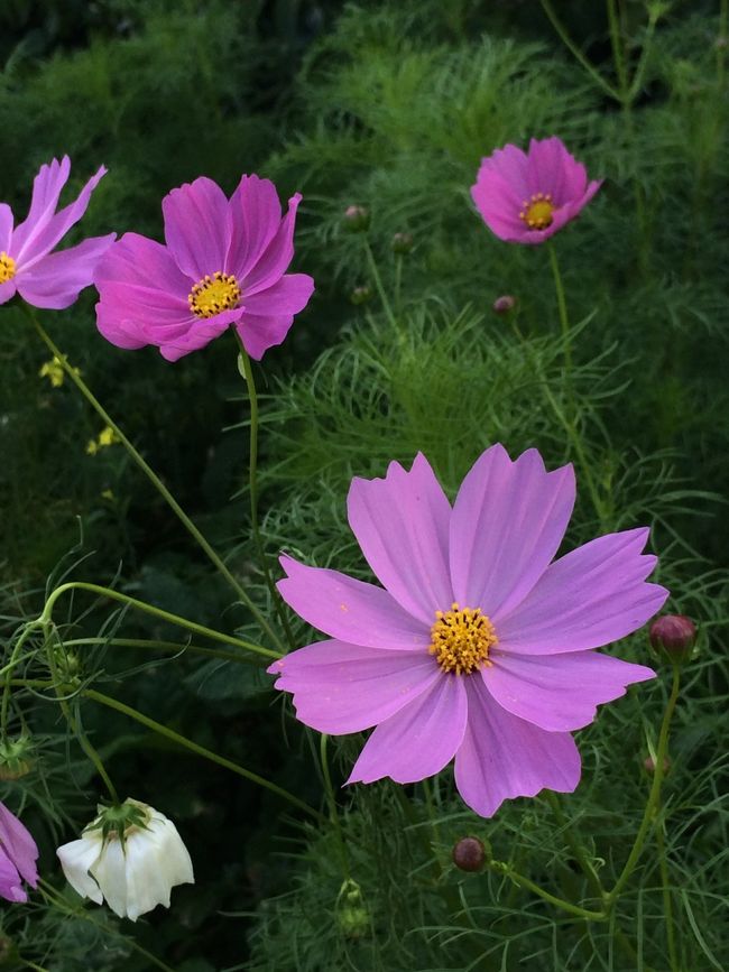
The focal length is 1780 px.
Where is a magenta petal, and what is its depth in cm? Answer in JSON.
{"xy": [559, 685], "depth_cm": 35.0}
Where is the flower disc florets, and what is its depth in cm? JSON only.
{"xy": [461, 639], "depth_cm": 37.1}
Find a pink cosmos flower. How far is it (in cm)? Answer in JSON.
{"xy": [470, 630], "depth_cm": 37.4}
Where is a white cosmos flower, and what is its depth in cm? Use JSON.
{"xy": [128, 860], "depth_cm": 38.0}
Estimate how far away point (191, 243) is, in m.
0.418
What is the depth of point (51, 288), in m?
0.410
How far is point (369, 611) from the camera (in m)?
0.366
